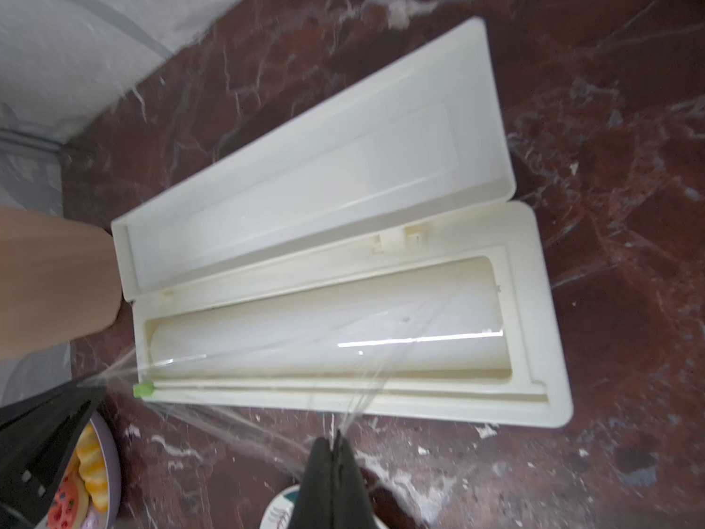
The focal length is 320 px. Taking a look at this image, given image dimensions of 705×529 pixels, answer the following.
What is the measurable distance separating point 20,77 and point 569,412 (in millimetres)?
698

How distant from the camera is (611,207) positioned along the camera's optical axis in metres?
0.194

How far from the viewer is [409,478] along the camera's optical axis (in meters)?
0.247

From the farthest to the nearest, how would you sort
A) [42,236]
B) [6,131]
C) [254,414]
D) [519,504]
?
[6,131]
[42,236]
[254,414]
[519,504]

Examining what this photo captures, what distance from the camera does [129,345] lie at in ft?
1.460

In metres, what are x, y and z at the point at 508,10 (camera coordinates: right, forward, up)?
(0.101, 0.218, 0.154)

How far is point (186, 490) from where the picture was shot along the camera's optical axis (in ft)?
1.250

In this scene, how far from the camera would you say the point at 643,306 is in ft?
0.613

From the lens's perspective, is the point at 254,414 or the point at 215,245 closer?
the point at 215,245

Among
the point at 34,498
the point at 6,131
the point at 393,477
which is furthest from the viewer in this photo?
the point at 6,131

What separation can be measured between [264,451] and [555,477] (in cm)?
25.1

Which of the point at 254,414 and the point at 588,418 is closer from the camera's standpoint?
the point at 588,418

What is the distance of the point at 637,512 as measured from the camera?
0.188 metres

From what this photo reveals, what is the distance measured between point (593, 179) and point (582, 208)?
0.016m

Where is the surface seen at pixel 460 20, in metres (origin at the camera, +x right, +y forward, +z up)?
(0.075, 0.232, 0.160)

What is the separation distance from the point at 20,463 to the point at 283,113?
0.303 meters

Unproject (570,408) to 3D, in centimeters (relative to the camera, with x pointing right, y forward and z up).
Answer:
(8.9, 13.7, -5.6)

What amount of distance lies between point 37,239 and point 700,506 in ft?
2.014

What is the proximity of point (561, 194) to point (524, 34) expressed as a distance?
0.099m

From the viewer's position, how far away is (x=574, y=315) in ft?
0.659

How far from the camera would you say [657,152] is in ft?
0.606

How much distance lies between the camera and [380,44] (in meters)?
0.259

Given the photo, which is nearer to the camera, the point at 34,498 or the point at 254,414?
the point at 34,498
